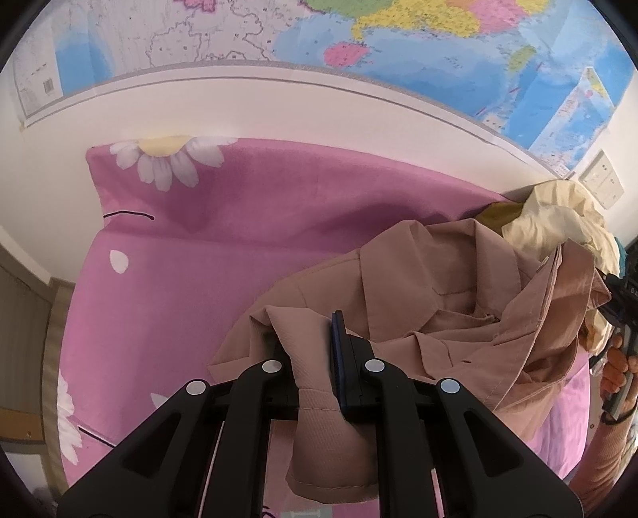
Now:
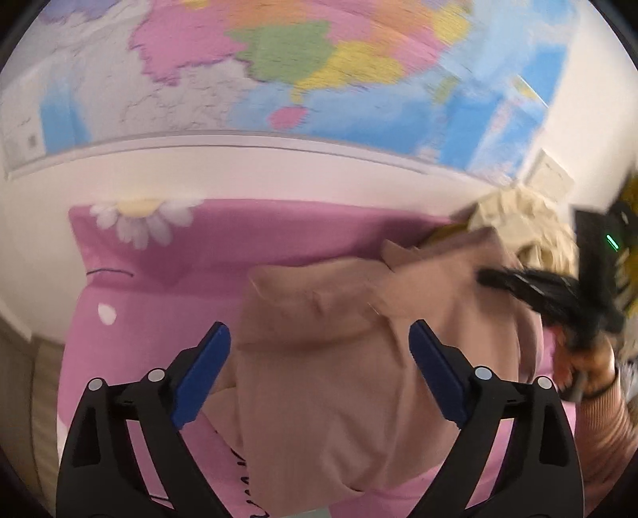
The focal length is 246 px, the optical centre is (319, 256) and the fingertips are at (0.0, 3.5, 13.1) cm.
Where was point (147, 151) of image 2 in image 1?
[176, 84]
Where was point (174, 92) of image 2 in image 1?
[211, 18]
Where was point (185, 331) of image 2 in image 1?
[208, 283]
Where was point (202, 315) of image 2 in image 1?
[227, 266]
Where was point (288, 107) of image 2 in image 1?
[345, 43]
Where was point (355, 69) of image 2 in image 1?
[426, 13]
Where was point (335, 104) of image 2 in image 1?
[400, 47]
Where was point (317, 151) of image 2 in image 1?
[374, 96]
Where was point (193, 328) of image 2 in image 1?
[217, 280]
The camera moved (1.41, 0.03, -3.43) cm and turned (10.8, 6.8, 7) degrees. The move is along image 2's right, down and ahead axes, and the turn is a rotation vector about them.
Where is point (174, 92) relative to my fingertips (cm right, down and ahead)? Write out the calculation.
Match in image 1: (211, 18)
Lens distortion: too large to triangulate
Depth ≈ 17.1 cm
Right of the camera ≈ -14.4 cm
Down from the camera ≈ -16.4 cm
Offset = (right, down, depth) − fingertips = (-14.4, -16.4, 17.1) − (0.0, 3.5, 13.1) = (-14.4, -19.9, 4.0) cm
Between the fingers? no
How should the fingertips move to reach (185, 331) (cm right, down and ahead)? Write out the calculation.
Match in image 1: (208, 283)
Lens distortion: too large to triangulate
Depth ≈ 22.5 cm
Right of the camera ≈ -14.3 cm
Down from the camera ≈ 8.0 cm
Offset = (right, down, depth) − fingertips = (-14.3, 8.0, 22.5) − (0.0, 3.5, 13.1) = (-14.3, 4.5, 9.4) cm
Between the fingers? no
